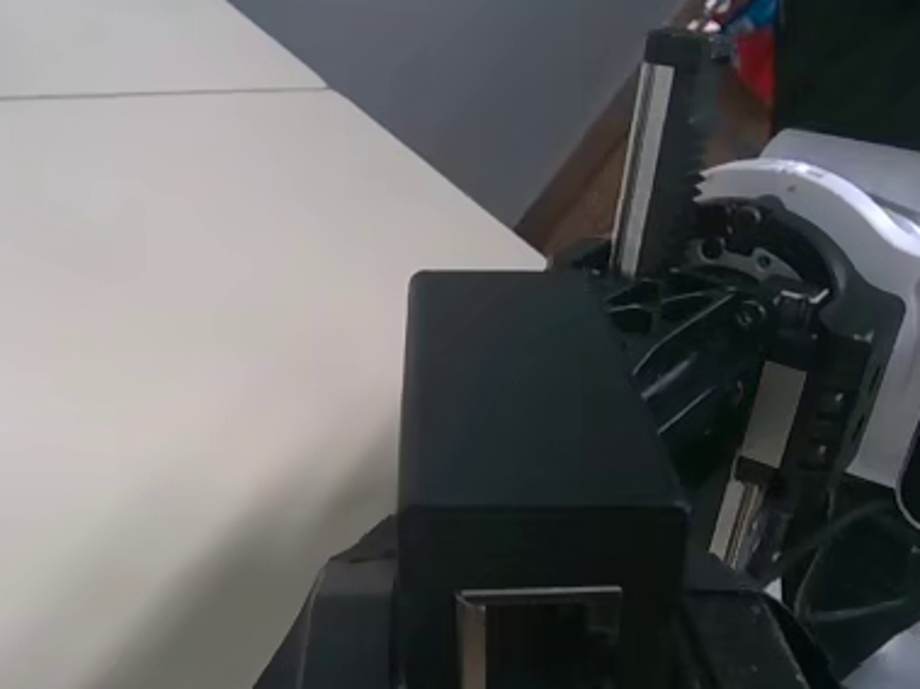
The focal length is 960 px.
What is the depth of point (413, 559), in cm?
6.8
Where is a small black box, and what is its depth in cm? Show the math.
Pixel: (530, 617)
Opposite edges: (398, 639), (663, 644)
Span in pixels = √((663 - 398)² + (644 - 639)²) = 265 px
Physical span ≈ 1.9 cm
Distance = focal length × physical span / span in pixels = 960 × 1.9 / 265 = 6.9 cm
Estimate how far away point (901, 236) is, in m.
0.154
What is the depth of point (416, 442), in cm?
7.5
